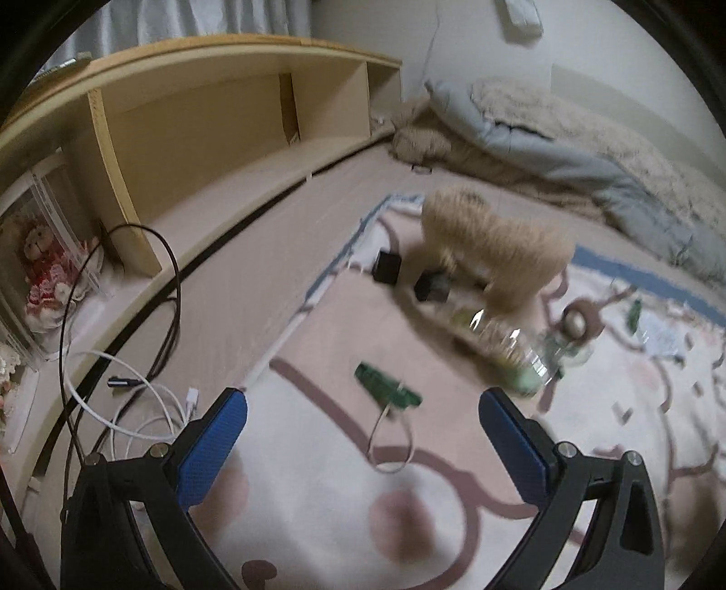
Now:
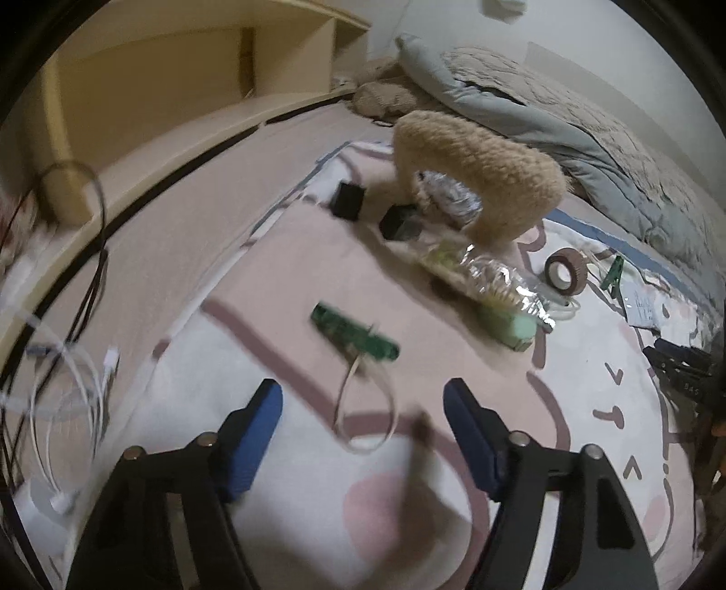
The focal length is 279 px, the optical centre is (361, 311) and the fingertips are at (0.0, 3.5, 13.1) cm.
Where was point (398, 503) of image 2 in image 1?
[407, 513]
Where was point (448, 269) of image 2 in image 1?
[465, 332]
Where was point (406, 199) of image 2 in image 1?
[436, 264]
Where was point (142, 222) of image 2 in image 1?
[208, 274]
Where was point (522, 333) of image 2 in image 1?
[528, 384]
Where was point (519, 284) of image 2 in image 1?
[523, 345]
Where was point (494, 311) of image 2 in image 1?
[504, 366]
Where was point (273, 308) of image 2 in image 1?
[326, 366]
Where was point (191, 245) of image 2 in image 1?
[254, 299]
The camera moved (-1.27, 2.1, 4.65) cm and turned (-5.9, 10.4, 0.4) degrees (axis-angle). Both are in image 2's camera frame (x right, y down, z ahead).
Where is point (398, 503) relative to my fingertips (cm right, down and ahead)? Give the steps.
Same point in image 1: (407, 513)
Lens distortion: too large to triangulate
Depth by eye ≈ 9.9 cm
Right of the camera ≈ 1.6 cm
Down from the camera ≈ 8.3 cm
Offset = (right, down, depth) − fingertips = (1.6, 8.3, 9.9) − (0.0, 3.5, 13.1) = (1.6, 4.8, -3.2) cm
If I closed now, would that point be between the fingertips? no
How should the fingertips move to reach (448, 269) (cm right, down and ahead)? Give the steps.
Same point in image 1: (465, 332)
Lens distortion: too large to triangulate
Depth by eye ≈ 17.0 cm
Right of the camera ≈ 5.5 cm
Down from the camera ≈ -2.7 cm
Offset = (right, down, depth) − fingertips = (5.5, -2.7, 17.0) − (0.0, 3.5, 13.1) = (5.5, -6.2, 3.9) cm
If I closed now, would that point be between the fingertips? no
